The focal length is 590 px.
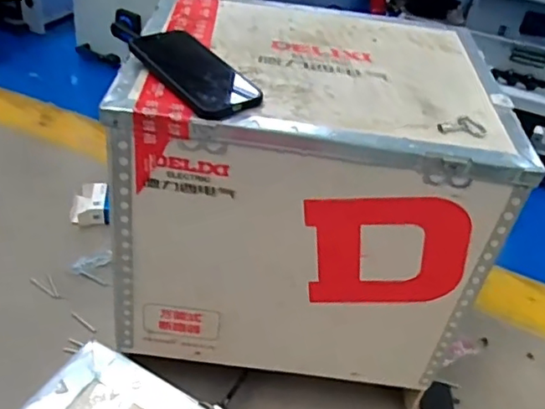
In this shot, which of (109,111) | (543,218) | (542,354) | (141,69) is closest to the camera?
(109,111)

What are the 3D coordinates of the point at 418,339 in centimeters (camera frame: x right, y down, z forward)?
(19.0, 17.6, 77.4)

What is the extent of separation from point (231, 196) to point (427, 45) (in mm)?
368

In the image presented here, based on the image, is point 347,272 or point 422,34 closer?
point 347,272

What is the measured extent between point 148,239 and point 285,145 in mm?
207

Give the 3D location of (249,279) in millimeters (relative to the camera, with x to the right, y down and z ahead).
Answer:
(-28, 92, 717)

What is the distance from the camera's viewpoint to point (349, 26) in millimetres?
833

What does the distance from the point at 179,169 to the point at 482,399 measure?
62.7 centimetres

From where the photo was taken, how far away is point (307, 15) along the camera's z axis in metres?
0.843

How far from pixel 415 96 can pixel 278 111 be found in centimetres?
17.8

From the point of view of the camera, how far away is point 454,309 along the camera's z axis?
28.91 inches

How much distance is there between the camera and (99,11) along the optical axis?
1.605 m

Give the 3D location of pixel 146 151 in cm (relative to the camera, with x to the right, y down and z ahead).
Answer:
(-13.3, -5.6, 61.2)

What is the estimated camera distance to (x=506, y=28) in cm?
208.3

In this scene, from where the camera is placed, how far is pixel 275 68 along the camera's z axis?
0.694 metres

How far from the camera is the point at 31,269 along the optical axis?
1.006 metres

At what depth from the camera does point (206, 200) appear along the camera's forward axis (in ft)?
2.124

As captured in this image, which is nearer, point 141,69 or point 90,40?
point 141,69

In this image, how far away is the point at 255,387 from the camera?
910mm

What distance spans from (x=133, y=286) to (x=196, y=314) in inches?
3.61

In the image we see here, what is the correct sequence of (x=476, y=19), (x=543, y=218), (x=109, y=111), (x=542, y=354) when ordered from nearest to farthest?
(x=109, y=111) → (x=542, y=354) → (x=543, y=218) → (x=476, y=19)

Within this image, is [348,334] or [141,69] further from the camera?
[348,334]

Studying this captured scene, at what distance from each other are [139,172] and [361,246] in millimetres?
264
